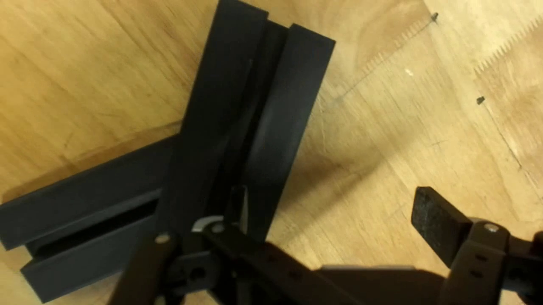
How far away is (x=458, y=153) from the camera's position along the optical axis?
22.1 cm

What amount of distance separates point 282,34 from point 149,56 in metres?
0.079

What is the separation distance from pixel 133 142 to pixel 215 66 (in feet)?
0.239

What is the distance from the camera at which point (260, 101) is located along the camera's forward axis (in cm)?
17.2

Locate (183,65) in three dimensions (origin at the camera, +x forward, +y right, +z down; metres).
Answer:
(0.185, -0.053, -0.053)

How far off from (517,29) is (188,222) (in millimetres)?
246

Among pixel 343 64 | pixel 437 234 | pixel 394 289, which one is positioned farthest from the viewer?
pixel 343 64

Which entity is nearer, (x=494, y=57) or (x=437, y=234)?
(x=437, y=234)

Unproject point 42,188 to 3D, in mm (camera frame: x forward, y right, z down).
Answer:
(173, -128, 19)

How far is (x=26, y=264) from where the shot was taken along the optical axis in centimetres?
18.0

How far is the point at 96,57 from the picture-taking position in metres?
0.178

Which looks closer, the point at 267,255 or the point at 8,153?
the point at 267,255

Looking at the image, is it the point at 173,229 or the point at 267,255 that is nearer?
the point at 267,255

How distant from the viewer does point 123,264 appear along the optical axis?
0.599 ft

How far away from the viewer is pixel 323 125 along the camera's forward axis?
0.671 ft

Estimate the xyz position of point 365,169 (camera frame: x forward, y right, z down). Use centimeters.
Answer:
(21.4, 6.4, 1.0)

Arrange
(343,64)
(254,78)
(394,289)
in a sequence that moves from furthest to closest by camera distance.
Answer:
(343,64) > (254,78) > (394,289)

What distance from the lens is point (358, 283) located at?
0.294ft

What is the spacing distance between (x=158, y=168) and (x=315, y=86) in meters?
0.100

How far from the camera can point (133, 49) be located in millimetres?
180

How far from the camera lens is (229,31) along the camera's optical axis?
158 mm

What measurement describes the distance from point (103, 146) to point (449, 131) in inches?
8.96

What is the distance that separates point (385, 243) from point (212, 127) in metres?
0.152
